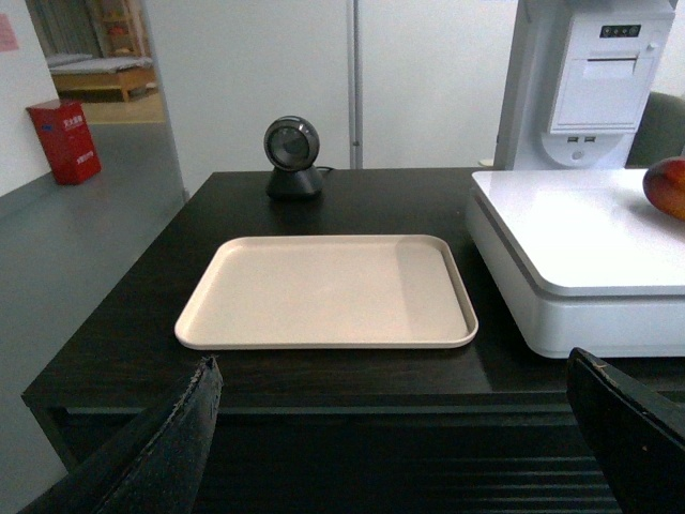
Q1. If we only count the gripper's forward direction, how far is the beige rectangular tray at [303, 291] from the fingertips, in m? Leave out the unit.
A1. 0.340

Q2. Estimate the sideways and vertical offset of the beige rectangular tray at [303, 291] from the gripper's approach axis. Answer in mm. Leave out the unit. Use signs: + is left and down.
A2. [65, 209]

